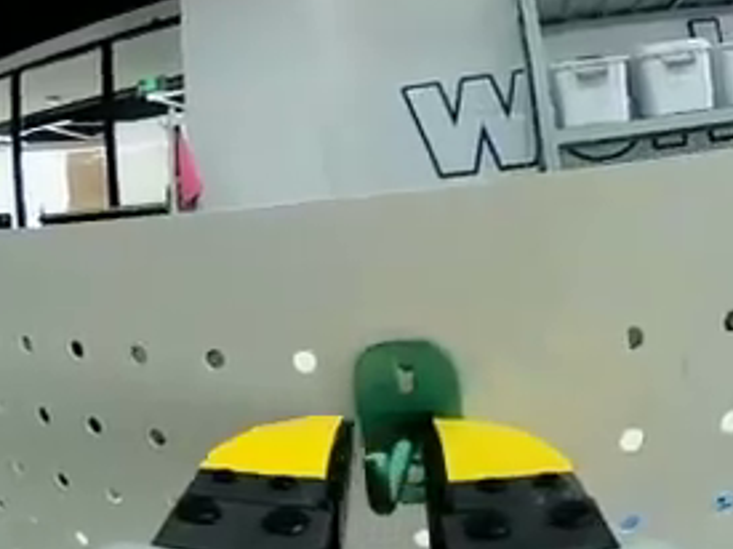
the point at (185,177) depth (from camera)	2.60 m.
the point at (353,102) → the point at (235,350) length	2.58 m.
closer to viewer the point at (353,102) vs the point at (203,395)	The point at (203,395).
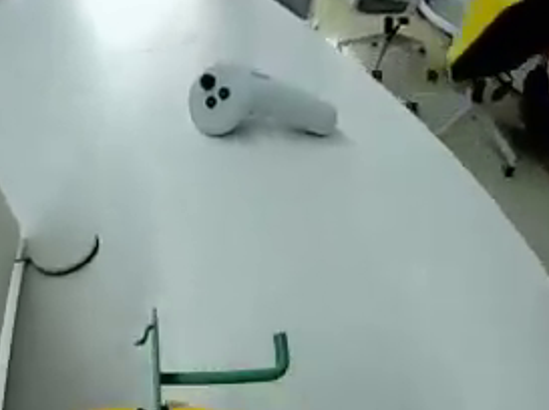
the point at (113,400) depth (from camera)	0.19 m.
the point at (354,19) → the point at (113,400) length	3.03 m.
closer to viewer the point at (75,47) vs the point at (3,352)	The point at (3,352).
